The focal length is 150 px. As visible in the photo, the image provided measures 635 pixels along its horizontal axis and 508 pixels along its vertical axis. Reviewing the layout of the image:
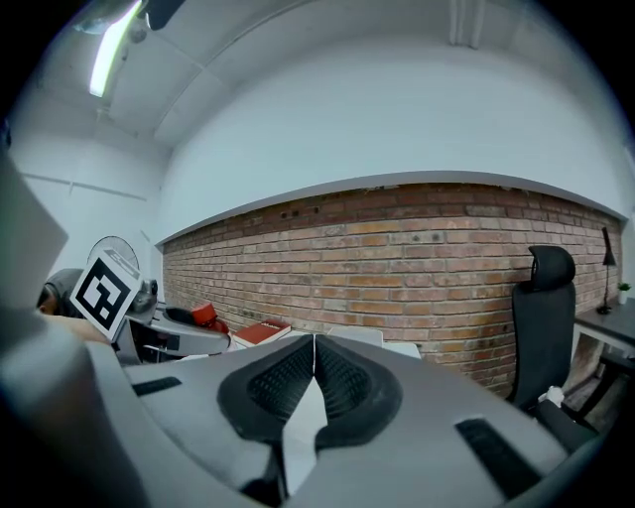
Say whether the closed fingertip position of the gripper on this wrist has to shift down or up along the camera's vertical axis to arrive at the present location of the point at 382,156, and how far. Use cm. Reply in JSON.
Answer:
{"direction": "up", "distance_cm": 40.8}

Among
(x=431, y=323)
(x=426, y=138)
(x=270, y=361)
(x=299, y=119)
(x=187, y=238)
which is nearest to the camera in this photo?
(x=270, y=361)

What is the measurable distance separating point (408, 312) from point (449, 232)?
360 mm

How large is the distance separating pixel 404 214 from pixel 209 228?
51.82 inches

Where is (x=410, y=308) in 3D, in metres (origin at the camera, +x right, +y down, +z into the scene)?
(0.367, 0.213, 0.528)

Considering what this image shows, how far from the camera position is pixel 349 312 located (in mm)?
620

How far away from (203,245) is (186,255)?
0.403m

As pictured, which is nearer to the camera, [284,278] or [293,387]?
[293,387]

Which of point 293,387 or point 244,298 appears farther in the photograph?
point 244,298

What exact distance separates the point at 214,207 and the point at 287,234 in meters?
0.514

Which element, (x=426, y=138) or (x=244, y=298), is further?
(x=244, y=298)

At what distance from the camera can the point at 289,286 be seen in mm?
737

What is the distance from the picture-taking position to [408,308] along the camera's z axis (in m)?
0.531

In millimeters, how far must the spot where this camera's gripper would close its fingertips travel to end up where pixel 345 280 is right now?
546

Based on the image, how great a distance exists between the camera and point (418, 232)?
532mm

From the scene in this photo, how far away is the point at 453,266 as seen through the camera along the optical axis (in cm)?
46.9

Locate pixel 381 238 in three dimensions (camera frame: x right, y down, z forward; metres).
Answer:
(0.259, -0.067, 0.588)

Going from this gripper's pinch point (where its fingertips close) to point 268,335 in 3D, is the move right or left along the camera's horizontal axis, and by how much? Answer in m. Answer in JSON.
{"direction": "left", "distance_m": 0.210}

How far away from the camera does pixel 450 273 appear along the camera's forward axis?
0.472m

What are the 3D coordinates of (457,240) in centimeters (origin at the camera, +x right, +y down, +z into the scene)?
(55.1, -5.7, 46.5)

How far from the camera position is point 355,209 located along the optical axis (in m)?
0.632

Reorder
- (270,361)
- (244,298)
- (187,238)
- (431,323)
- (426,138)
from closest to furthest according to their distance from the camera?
1. (270,361)
2. (426,138)
3. (431,323)
4. (244,298)
5. (187,238)

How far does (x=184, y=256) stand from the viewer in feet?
4.025

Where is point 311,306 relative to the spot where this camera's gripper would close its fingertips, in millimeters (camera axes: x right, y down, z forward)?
(-29, 190, 582)

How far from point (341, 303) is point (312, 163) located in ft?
1.988

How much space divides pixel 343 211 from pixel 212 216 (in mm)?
797

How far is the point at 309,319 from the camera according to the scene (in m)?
0.688
